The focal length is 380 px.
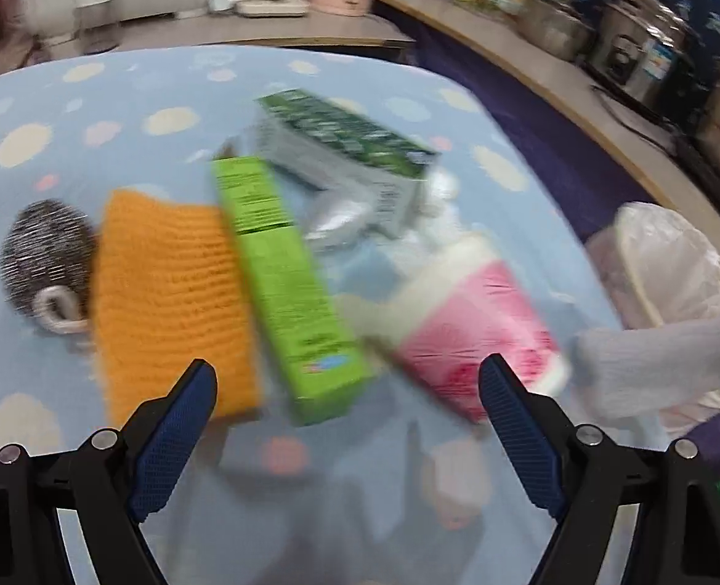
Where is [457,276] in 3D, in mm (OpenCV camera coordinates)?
(43, -6, 163)

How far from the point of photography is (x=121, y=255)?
155mm

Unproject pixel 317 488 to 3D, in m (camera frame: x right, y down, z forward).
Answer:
(-0.018, 0.087, 0.152)

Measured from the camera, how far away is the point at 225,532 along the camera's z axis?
0.130 meters

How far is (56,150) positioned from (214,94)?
153 millimetres

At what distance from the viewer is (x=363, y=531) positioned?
145 millimetres

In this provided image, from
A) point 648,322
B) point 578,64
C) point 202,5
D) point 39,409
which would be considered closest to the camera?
point 39,409

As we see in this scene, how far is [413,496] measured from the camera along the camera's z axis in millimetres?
159

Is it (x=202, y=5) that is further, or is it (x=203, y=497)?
(x=202, y=5)

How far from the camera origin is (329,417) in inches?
6.54

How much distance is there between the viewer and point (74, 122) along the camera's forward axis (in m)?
0.236

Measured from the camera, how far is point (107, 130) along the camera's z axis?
24.0 cm

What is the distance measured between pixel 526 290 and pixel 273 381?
183 millimetres

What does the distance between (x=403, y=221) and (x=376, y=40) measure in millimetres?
548

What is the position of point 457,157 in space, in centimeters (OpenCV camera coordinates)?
(9.0, -12.1, 32.2)

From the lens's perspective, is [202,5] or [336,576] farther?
[202,5]

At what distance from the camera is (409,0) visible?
0.631 m

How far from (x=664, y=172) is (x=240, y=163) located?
585 millimetres

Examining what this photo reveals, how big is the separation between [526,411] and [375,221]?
15.1cm

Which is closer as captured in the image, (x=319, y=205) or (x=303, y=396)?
(x=303, y=396)

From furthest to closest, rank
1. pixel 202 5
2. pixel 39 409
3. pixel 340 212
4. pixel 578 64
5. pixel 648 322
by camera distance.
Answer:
pixel 578 64, pixel 202 5, pixel 648 322, pixel 340 212, pixel 39 409

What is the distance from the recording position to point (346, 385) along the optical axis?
141 mm

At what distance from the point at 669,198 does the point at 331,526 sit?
0.519 m
